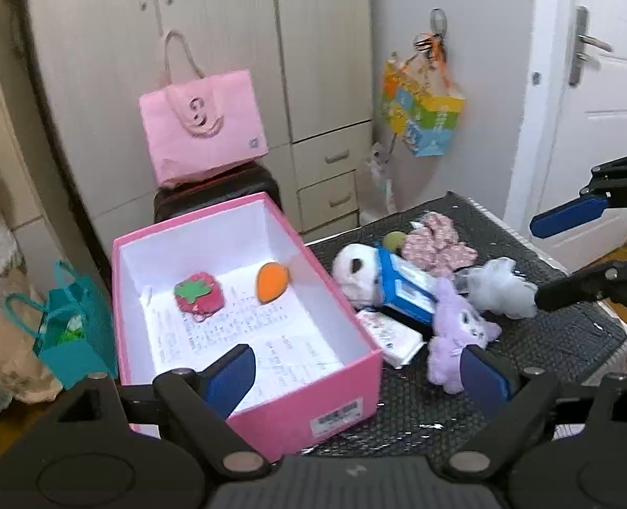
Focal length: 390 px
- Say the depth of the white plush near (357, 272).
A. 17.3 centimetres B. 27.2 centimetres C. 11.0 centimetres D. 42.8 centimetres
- D. 42.8 centimetres
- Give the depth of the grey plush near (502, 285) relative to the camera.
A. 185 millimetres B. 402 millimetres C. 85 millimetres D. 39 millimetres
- B. 402 millimetres
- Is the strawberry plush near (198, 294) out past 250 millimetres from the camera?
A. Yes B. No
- A. Yes
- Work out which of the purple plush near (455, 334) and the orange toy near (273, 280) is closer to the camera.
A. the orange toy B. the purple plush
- B. the purple plush
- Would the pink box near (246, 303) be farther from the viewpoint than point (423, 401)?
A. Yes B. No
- A. Yes
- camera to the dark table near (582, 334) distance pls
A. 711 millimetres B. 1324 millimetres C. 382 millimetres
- C. 382 millimetres
